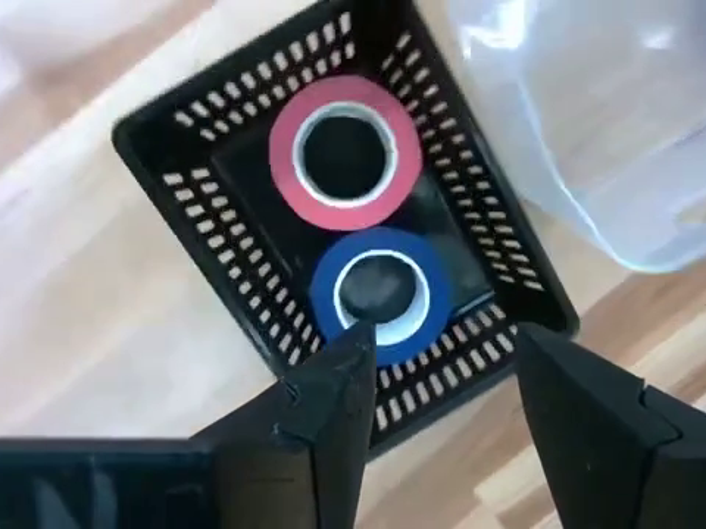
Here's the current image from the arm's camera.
1. Tell me if the black basket at 231,272 is farther away than point 159,312. Reply YES or NO.
NO
2. what is distance of point 483,119 to the camera
Along the camera's viewing axis, point 483,119 is 220 millimeters out.
3. Looking at this photo, what's the depth of point 266,244?
The camera sees point 266,244 at a depth of 225 millimeters.
4. the depth at point 490,472?
Point 490,472 appears at a camera distance of 253 millimeters.
